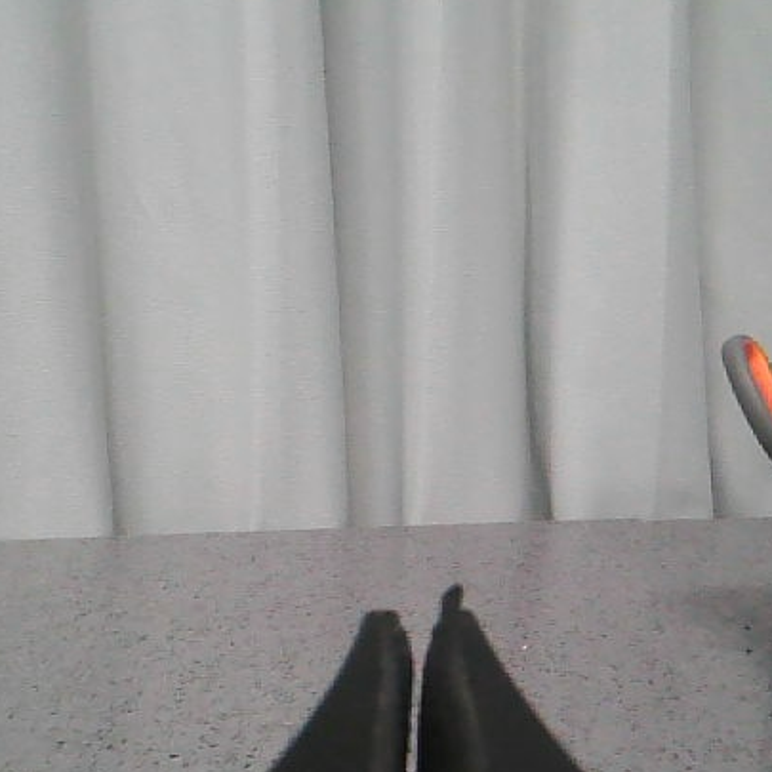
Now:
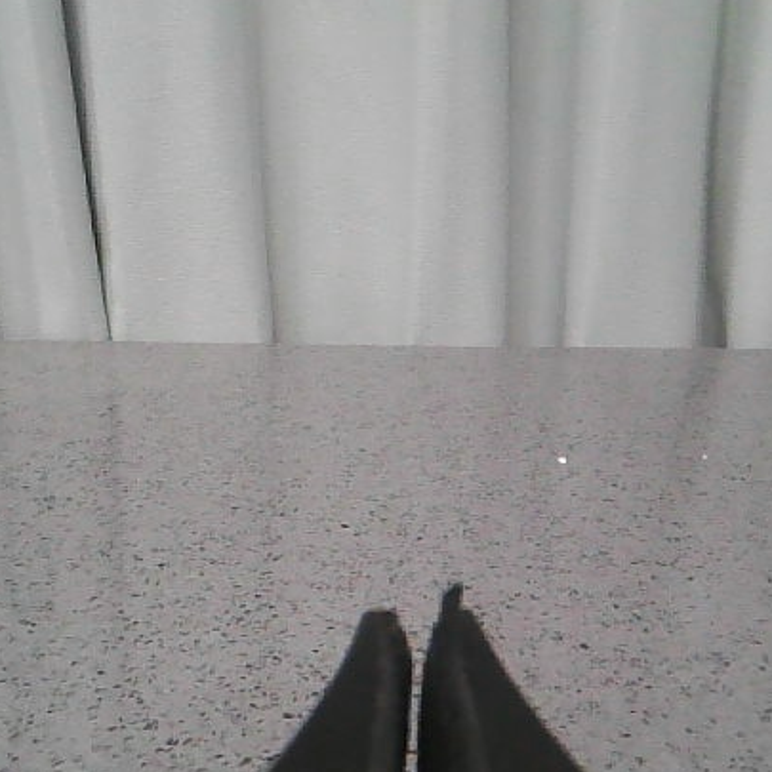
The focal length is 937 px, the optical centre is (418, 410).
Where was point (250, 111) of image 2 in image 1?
[91, 316]
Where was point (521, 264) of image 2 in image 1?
[359, 448]
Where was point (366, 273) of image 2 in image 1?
[209, 463]
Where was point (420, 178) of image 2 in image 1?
[258, 376]
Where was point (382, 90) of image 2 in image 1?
[220, 296]
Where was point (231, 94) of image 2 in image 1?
[71, 302]
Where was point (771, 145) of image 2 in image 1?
[576, 340]
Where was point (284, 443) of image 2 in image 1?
[119, 658]
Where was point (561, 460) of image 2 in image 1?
hidden
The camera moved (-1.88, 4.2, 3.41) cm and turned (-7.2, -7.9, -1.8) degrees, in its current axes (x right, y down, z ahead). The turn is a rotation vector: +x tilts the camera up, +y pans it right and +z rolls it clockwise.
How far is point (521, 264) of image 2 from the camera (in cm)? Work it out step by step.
Match in image 1: (359, 448)
Lens distortion: small
With the camera's turn undone = (359, 448) rotated by (7.2, 7.9, 1.8) degrees = (489, 330)
Shift in y = 330 - 264 = 66 px
Pixels from centre = 330 - 410 = -80 px
Depth = (focal length × move down - pixels from centre × move ahead) / shift = (937 × 4.2 - (-80) × 3.41) / 66 = (3935.4 - (-272.8)) / 66 = 4208.2 / 66 = 63.8 cm
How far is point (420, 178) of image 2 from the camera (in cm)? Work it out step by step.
Match in image 1: (258, 376)
Lens distortion: small
With the camera's turn undone = (258, 376) rotated by (7.2, 7.9, 1.8) degrees = (391, 255)
Shift in y = 255 - 178 = 77 px
Pixels from centre = 255 - 410 = -155 px
Depth = (focal length × move down - pixels from centre × move ahead) / shift = (937 × 4.2 - (-155) × 3.41) / 77 = (3935.4 - (-528.55)) / 77 = 4463.95 / 77 = 58.0 cm
